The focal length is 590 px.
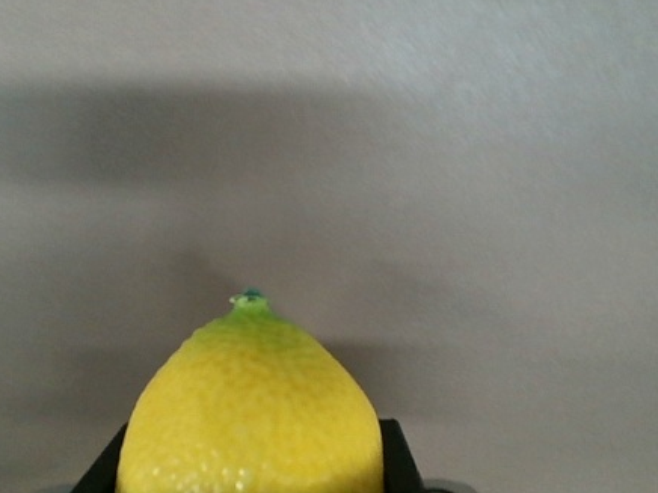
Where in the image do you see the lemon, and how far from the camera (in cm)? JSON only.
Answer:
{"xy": [248, 456], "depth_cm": 11.0}

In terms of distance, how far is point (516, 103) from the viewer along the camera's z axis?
0.17m

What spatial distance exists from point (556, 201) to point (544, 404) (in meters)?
0.07

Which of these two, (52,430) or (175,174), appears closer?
(175,174)

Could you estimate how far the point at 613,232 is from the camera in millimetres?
184

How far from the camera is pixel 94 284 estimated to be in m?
0.19

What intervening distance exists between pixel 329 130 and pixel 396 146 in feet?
0.07

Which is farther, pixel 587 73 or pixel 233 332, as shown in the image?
pixel 587 73

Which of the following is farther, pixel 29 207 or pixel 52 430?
pixel 52 430

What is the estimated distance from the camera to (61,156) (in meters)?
0.17

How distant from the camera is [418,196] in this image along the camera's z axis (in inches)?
7.09

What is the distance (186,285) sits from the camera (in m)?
0.19

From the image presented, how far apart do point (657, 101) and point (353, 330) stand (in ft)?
0.37

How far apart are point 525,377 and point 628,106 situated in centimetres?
9.0

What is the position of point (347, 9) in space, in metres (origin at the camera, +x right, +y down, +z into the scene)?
(0.005, -0.068, 0.166)

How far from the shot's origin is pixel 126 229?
0.18m

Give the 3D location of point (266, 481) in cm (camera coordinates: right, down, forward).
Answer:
(-1.2, 4.3, 10.8)

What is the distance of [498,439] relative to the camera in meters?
0.20
